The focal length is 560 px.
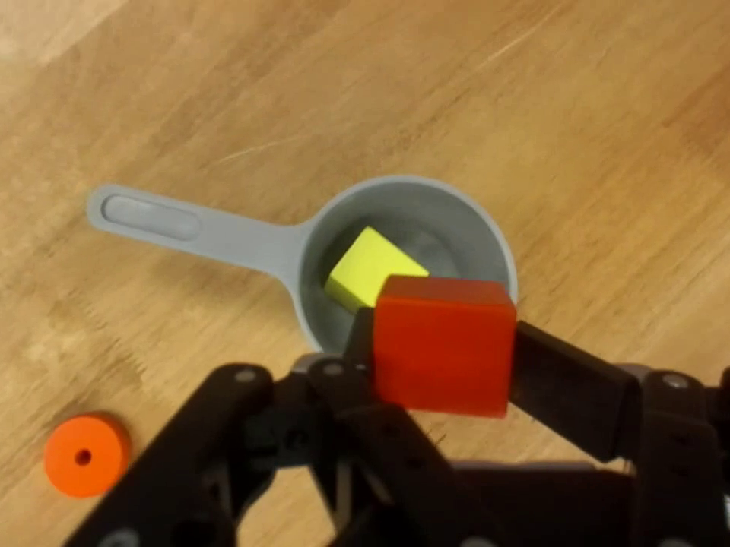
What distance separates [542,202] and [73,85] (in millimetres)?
245

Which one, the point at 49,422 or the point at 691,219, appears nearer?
the point at 49,422

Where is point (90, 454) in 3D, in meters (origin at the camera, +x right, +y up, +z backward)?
(-0.124, -0.082, -0.247)

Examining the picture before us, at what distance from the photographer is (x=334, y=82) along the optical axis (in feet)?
0.943

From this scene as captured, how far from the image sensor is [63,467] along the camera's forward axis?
0.804 ft

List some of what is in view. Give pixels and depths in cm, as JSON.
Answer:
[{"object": "red-orange block", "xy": [443, 357], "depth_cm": 13.7}, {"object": "yellow block", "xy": [372, 267], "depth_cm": 23.8}]

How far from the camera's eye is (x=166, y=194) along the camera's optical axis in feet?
0.897

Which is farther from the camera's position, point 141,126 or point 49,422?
point 141,126

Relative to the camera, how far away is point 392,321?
13.8 centimetres

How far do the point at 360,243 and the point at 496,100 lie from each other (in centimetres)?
11.6

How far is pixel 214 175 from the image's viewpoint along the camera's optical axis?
0.276 meters

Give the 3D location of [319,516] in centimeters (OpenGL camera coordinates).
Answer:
(-2.1, -11.4, -26.0)

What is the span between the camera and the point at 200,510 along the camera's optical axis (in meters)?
0.084

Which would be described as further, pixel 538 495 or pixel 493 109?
pixel 493 109

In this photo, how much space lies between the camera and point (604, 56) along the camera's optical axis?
300mm

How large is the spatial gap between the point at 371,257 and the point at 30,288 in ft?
0.549

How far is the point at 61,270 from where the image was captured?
10.44 inches

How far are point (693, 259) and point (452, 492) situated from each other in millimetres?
262
